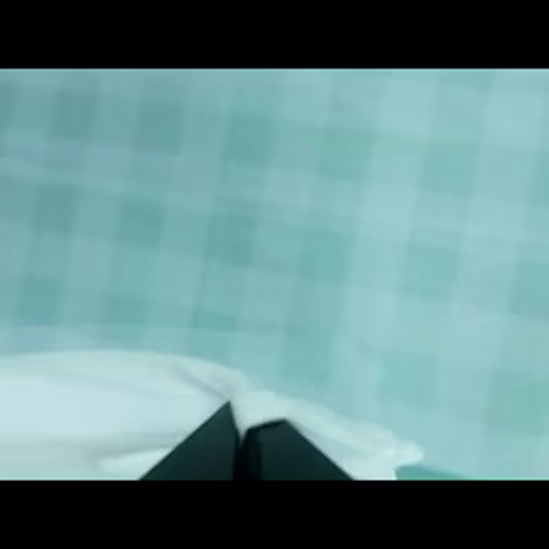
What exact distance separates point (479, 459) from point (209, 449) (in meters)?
0.339

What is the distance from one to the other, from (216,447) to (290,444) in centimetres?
2.0

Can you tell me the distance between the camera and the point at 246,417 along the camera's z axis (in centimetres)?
17.9

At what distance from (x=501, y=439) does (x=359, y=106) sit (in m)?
0.284

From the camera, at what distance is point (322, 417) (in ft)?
1.462

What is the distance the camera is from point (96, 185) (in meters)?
0.496

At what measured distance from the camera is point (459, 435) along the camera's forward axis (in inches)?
16.73

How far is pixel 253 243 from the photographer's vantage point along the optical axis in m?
0.467

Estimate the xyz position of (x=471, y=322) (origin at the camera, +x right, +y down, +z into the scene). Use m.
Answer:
(0.179, 0.013, 0.432)

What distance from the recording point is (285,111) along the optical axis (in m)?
0.473

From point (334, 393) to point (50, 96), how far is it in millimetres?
362

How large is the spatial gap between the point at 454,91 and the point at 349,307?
19.0 cm

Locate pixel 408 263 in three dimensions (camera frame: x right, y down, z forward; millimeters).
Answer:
(134, -33, 444)

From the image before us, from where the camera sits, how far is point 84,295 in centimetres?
49.1

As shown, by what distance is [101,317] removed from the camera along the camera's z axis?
0.486 meters

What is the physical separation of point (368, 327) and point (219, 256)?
136 mm

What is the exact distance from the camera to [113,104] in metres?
0.497

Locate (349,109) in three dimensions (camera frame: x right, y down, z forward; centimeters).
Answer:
(9.2, -16.2, 46.4)
